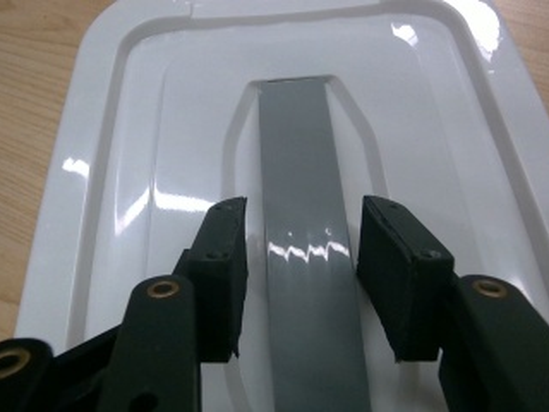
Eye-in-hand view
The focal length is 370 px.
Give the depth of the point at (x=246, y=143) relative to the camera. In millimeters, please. about 130 mm
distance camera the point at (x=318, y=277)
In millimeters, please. about 92 mm
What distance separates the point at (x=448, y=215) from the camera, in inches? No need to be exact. about 5 in
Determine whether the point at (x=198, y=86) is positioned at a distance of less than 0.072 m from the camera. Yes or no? no
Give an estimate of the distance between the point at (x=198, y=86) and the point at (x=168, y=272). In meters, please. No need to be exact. about 0.07 m
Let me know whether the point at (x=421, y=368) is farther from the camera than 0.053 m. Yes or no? yes
